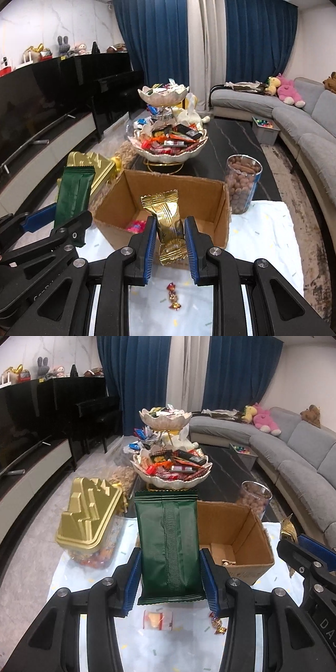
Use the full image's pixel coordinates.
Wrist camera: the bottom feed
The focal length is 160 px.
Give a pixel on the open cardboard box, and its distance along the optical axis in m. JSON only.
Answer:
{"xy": [255, 535], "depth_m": 0.292}

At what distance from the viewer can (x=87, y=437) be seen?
1.721 meters

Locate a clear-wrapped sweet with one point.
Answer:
(157, 620)

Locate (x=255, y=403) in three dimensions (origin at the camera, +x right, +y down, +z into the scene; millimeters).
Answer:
(1426, -1703, 1959)

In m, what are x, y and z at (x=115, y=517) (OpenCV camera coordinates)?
(-0.131, 0.033, 0.382)

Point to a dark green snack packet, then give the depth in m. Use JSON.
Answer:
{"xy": [168, 542], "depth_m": 0.116}

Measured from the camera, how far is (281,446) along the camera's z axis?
1327 mm

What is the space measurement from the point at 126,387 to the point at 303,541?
270.4 cm

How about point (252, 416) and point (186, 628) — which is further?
point (252, 416)

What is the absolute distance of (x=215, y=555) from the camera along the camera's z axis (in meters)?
0.377

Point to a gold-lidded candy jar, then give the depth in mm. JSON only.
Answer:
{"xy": [89, 516], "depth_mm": 307}

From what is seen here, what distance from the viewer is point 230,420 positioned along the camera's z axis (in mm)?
1784

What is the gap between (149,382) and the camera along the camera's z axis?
186.8 cm

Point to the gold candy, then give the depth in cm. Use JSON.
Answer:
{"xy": [287, 530], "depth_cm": 10.8}

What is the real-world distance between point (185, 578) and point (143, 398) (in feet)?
8.518

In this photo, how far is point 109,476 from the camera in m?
0.496

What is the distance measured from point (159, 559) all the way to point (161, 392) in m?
2.551

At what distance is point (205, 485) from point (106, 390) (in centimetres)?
260.0

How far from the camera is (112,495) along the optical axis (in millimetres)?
387

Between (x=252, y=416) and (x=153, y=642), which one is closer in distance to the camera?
(x=153, y=642)

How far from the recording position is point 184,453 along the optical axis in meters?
0.594
